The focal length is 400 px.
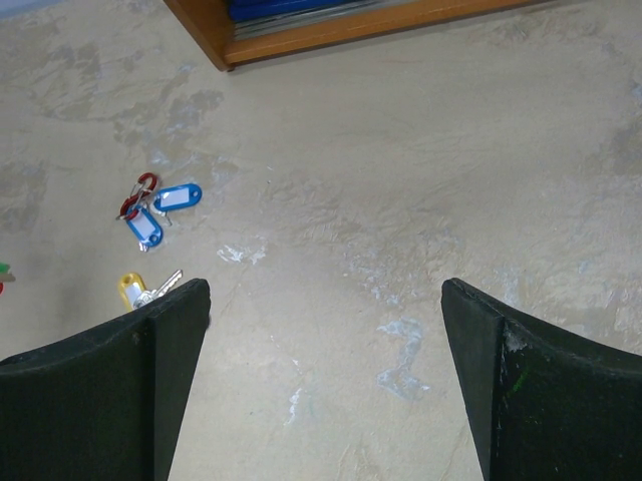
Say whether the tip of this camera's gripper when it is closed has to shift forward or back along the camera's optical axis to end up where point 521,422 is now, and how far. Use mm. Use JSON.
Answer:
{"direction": "back", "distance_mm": 60}

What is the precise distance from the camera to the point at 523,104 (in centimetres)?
31.3

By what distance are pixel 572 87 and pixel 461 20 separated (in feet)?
0.364

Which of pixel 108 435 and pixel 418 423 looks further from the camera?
pixel 418 423

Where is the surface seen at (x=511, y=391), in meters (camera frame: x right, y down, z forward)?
(0.044, 0.035, 0.094)

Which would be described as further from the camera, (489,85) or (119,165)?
(119,165)

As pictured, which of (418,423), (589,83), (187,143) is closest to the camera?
(418,423)

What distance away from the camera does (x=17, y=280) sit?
39.6 centimetres

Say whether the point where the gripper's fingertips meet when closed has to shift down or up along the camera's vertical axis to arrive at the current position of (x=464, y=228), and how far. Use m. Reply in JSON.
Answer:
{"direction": "up", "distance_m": 0.029}

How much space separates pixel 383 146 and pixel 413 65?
3.17 inches

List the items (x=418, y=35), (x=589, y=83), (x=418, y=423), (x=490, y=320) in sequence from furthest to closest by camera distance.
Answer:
1. (x=418, y=35)
2. (x=589, y=83)
3. (x=418, y=423)
4. (x=490, y=320)

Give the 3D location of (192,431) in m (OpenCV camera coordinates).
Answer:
(-0.110, 0.150, 0.316)

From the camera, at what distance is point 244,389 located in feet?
1.030

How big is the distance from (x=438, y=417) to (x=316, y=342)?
4.08 inches

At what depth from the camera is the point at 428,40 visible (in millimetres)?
346

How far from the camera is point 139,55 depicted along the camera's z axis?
42.8 centimetres

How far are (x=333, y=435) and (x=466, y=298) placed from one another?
21.0 centimetres

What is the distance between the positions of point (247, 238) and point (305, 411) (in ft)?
0.490

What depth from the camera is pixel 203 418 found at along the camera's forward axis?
0.316m

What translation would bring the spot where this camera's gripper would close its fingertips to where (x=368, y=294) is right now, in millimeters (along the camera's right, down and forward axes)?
(33, 22, 158)

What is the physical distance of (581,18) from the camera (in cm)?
31.7

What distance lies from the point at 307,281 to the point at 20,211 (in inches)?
13.10

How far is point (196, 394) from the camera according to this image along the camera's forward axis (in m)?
0.322

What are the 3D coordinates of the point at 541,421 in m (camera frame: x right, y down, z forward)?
(0.044, 0.037, 0.081)

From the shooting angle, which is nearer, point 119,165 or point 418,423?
point 418,423

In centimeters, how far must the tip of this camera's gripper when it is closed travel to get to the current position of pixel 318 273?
17.2

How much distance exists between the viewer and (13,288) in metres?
0.394
